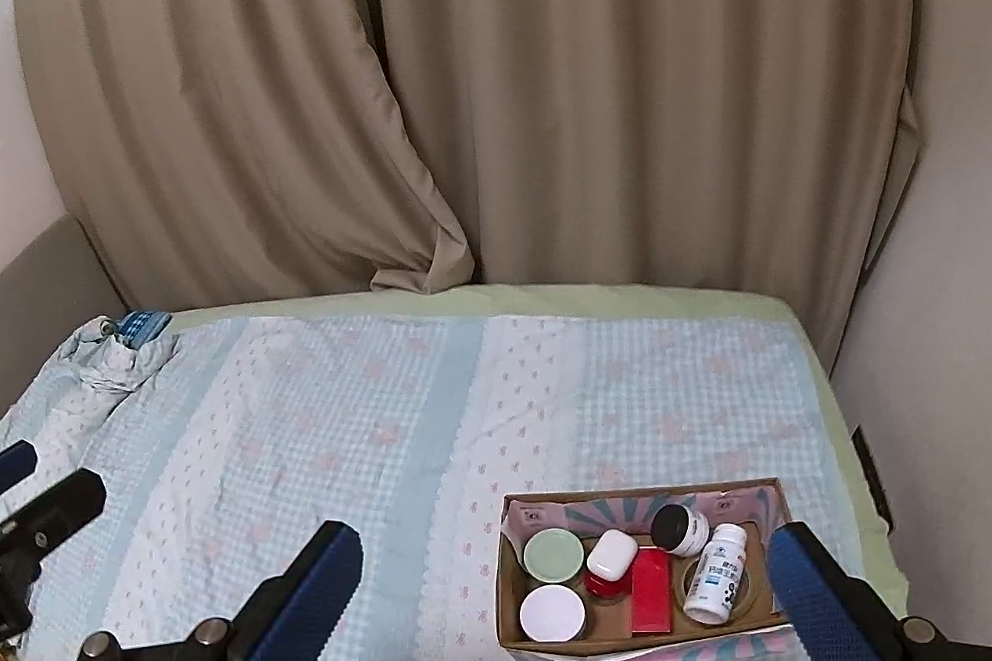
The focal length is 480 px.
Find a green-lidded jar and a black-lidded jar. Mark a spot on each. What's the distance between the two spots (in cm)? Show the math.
Green-lidded jar: pixel (553, 553), depth ~ 51.4 cm
Black-lidded jar: pixel (678, 528), depth ~ 49.2 cm
Difference in the image plane ~ 13.9 cm
Depth difference = 51.4 - 49.2 = 2.2 cm
Straight-line distance = sqrt(difference in the image plane**2 + depth difference**2) = sqrt(13.9**2 + 2.2**2) = 14.1 cm
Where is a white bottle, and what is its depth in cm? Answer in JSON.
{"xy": [715, 573], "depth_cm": 43.9}
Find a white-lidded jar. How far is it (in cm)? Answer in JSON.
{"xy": [553, 614], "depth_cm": 45.2}
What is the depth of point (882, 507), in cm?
75.2
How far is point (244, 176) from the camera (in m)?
0.802
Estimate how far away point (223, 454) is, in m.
0.667
